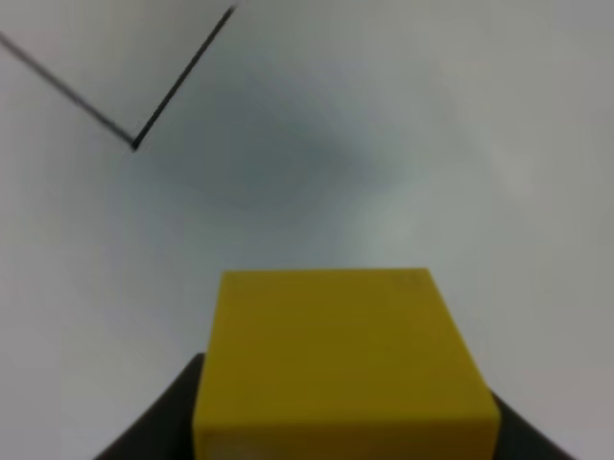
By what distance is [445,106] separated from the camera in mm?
234

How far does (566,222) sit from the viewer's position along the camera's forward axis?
247 millimetres

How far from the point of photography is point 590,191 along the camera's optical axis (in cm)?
24.3

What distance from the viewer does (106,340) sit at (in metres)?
0.259

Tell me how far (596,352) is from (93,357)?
0.734 feet

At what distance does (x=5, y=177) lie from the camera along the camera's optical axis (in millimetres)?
240

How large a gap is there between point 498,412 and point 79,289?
0.205 metres

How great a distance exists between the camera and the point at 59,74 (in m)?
0.230

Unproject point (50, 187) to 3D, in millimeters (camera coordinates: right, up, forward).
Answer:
(-108, 19, 241)

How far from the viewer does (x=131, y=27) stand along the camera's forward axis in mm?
225

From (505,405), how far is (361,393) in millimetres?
29

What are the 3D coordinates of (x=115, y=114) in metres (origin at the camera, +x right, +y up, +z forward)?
(-0.079, 0.048, 0.234)

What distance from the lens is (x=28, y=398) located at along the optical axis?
266 mm

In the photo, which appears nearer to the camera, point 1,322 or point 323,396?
point 323,396

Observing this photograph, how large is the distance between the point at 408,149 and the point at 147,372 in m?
0.151

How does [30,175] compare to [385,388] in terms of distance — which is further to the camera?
[30,175]

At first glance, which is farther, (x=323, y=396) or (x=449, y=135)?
(x=449, y=135)
